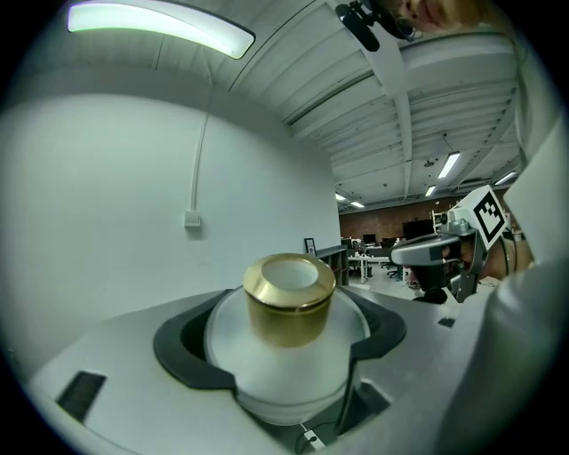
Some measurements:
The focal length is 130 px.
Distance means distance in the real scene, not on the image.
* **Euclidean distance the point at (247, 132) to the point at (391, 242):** 5.03m
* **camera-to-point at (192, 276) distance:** 0.66m
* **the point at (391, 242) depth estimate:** 3.81m
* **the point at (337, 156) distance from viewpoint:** 2.24m
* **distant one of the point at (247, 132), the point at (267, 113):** the point at (267, 113)
